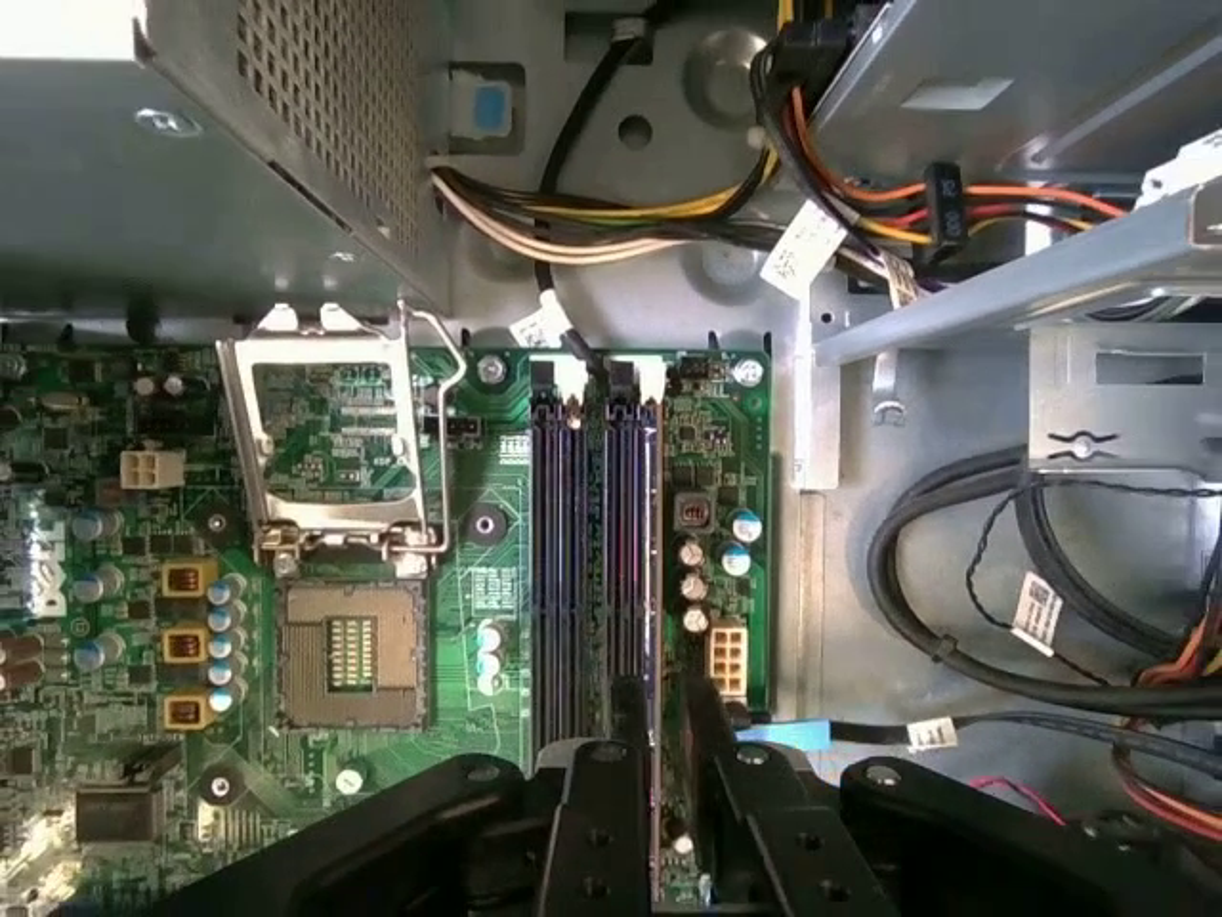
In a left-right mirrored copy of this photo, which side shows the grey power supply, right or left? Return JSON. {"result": "right"}
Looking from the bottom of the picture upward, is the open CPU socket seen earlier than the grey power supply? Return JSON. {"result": "yes"}
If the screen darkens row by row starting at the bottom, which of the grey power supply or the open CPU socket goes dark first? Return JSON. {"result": "the open CPU socket"}
